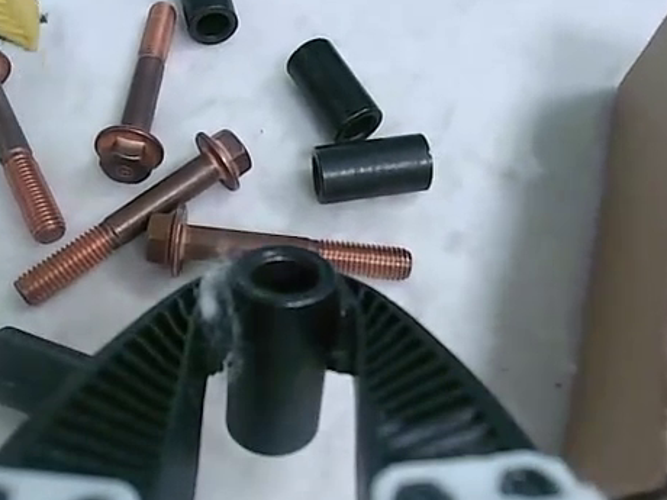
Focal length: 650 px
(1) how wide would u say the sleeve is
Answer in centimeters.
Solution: The true width of the sleeve is 2.8 cm.
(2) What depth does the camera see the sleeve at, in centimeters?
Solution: The camera sees the sleeve at a depth of 11.8 cm.
